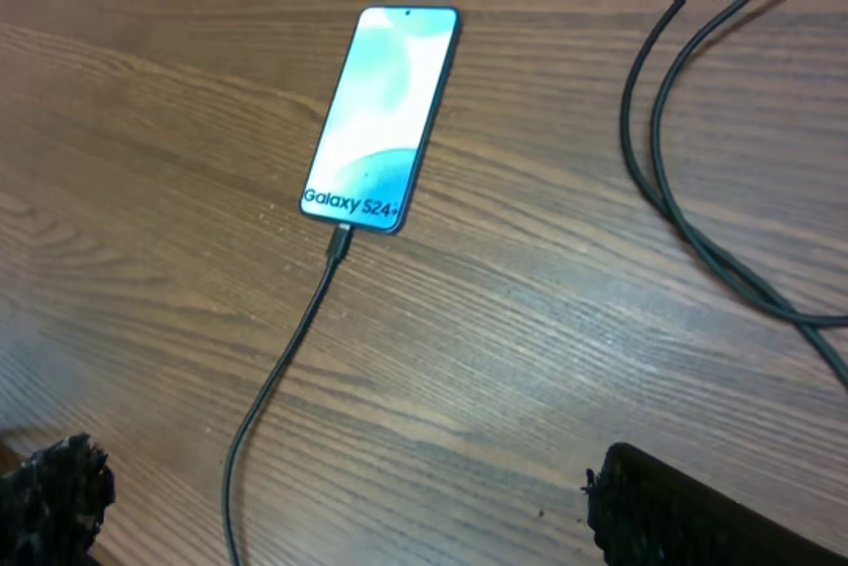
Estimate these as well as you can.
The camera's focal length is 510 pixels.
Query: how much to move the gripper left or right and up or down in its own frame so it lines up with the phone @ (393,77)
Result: 2.4 centimetres to the right; 5.3 centimetres up
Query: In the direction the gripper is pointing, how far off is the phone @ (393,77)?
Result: Roughly 29.7 centimetres
